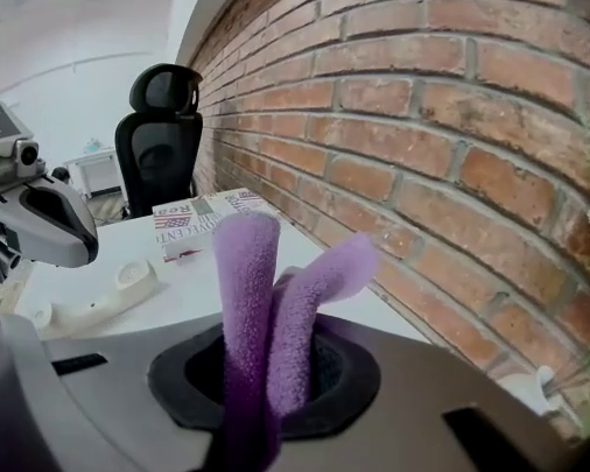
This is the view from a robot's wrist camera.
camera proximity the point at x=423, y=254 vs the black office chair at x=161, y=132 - The point at x=423, y=254
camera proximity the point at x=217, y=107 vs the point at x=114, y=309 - The point at x=114, y=309
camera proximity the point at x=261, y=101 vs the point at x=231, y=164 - The point at x=261, y=101
